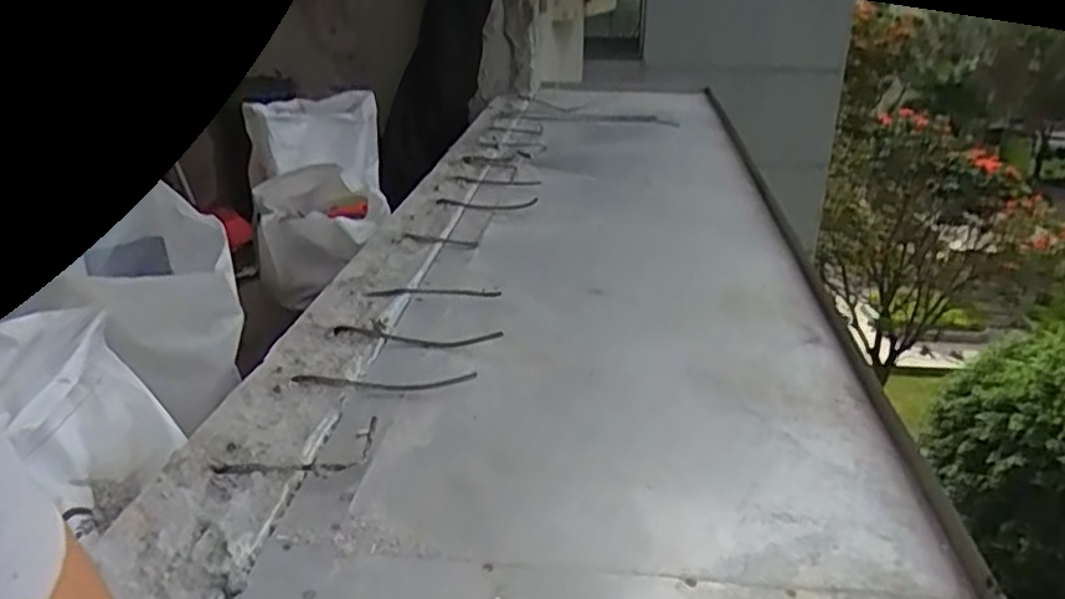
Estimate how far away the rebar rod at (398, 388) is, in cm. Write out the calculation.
Opposite edges: (291, 380), (475, 378)
Real size ≈ 21.2 cm
Size in the image = √((475 − 291)² + (380 − 378)²) = 184 px
Focal length ≈ 760 px
Distance = focal length × real size / size in the image = 760 × 21.2 / 184 = 87.6 cm
